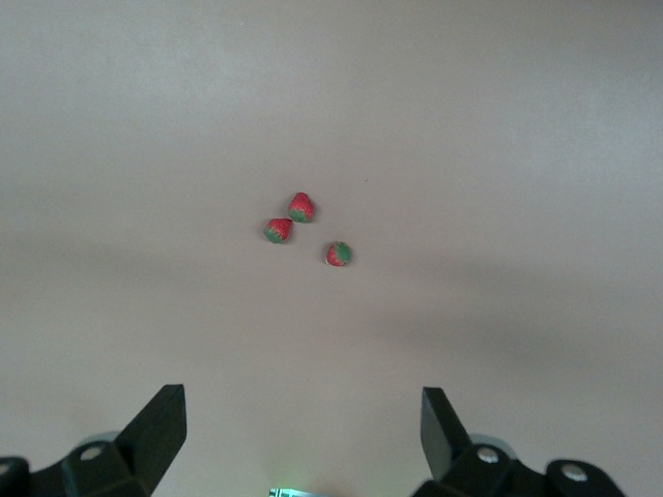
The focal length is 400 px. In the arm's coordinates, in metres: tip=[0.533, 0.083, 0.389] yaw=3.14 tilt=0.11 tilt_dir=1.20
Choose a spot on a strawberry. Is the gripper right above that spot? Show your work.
Strawberry: at (277, 230)
Where the gripper would land: (335, 230)
Gap right in the picture ≈ -0.074 m
Gap up in the picture ≈ 0.005 m
Picture right, in the arm's axes = (cos(yaw), sin(yaw)) = (cos(3.14), sin(3.14)) = (-1.000, 0.002)
Picture up, in the arm's axes = (-sin(yaw), cos(yaw)) = (-0.002, -1.000)
Move = gap right · picture right + gap up · picture up = -0.074 · (-1.000, 0.002) + 0.005 · (-0.002, -1.000) = (0.074, -0.005) m
Target = tip + move = (0.533, 0.083) + (0.074, -0.005) = (0.607, 0.078) m
Length of the move = √(0.074² + (-0.005)²) = 0.074 m
Lined up (within 0.02 m)? 0.074 ≥ 0.02, so no
